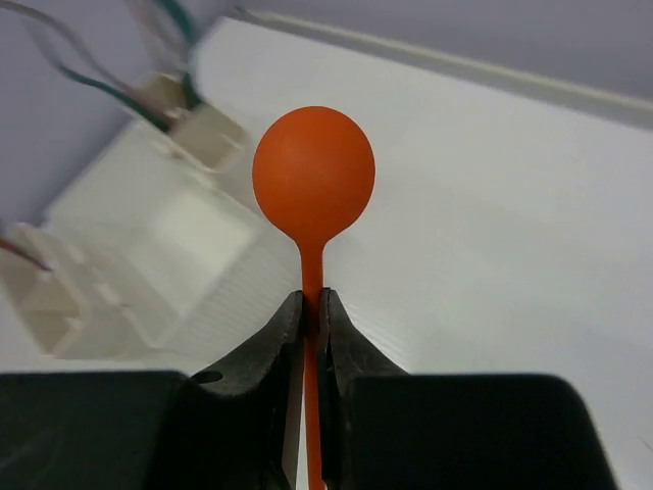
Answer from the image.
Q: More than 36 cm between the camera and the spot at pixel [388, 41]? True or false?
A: true
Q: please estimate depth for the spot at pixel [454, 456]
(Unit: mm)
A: 30 mm
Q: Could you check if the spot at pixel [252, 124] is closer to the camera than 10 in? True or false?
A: false
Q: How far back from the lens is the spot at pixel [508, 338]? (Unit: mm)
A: 313 mm
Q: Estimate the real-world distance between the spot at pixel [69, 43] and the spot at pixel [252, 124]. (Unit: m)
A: 0.231 m
